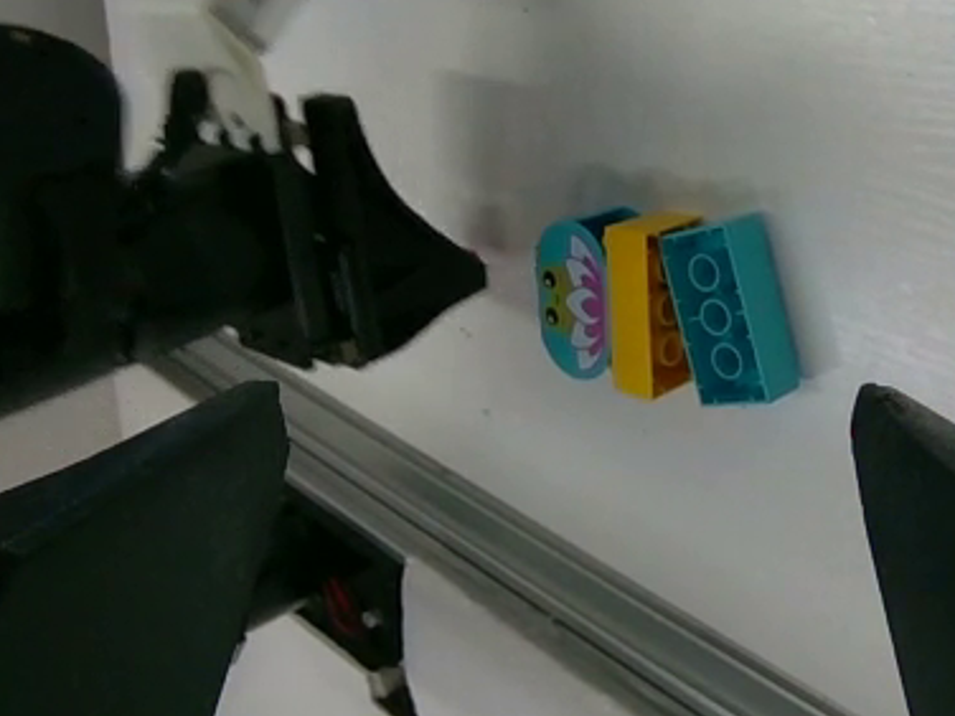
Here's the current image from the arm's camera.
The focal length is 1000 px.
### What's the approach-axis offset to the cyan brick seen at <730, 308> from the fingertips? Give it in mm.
Still 132 millimeters.

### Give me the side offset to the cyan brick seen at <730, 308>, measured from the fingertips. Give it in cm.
Close to 4.8 centimeters to the right.

